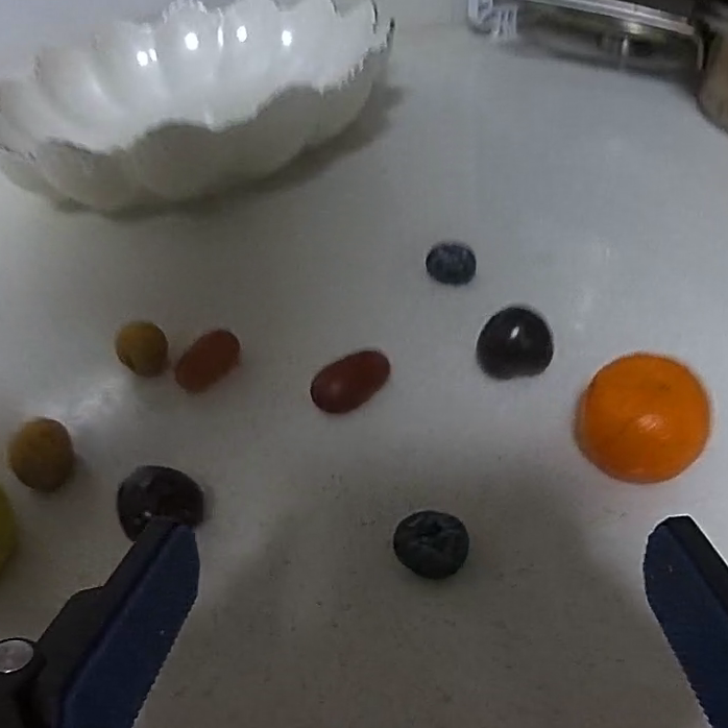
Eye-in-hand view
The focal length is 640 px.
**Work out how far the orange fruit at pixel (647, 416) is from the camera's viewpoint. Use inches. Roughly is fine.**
around 8 inches

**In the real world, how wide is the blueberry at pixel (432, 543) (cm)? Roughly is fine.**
around 2 centimetres

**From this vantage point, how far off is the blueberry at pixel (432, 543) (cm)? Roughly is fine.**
around 18 centimetres

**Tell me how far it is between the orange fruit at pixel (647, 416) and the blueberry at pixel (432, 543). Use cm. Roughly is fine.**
around 8 centimetres

